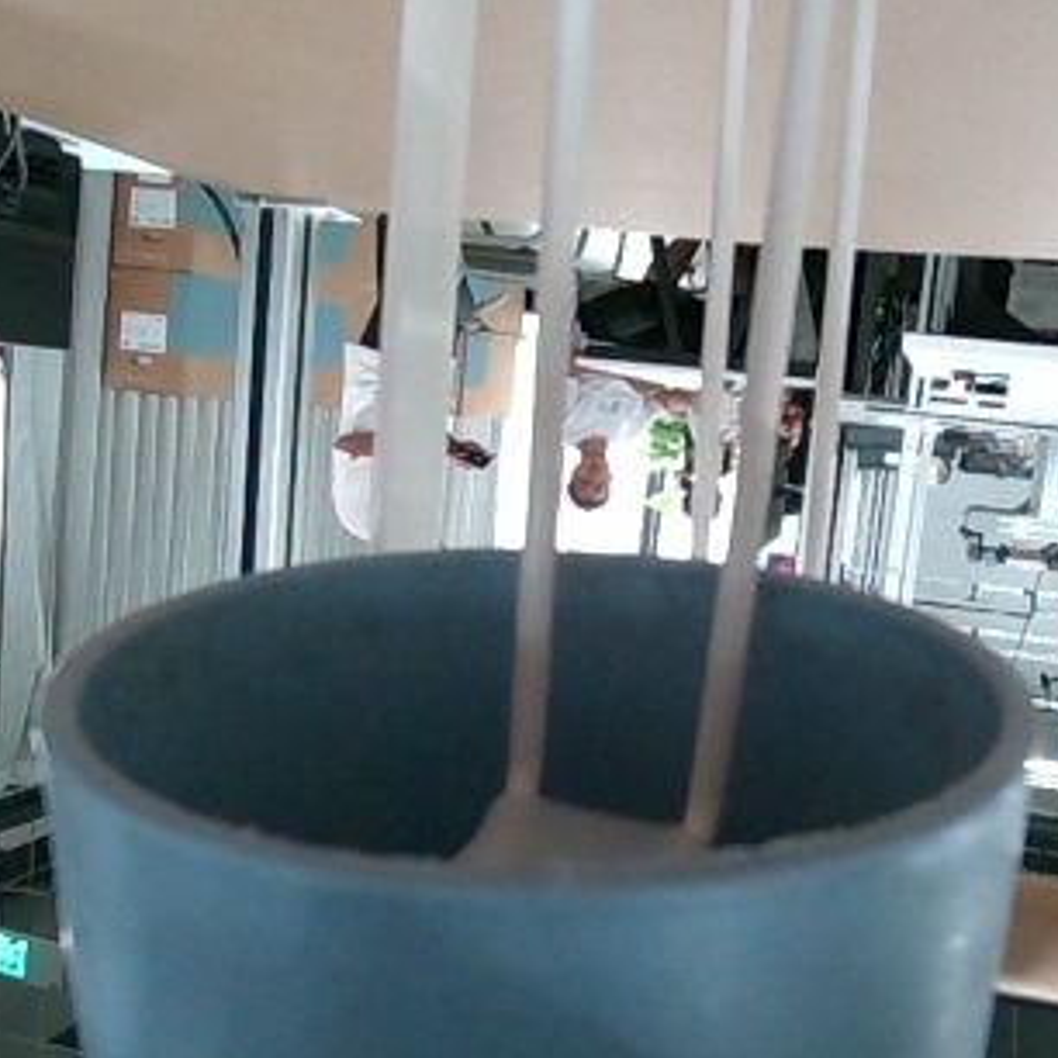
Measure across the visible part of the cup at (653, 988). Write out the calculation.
Physical span ≈ 6.4 cm
Edges: (77, 988), (990, 988)
Apparent span = 990 - 77 = 913 px
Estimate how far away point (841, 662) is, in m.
0.12
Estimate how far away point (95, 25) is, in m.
0.47
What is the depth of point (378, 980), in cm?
7.8
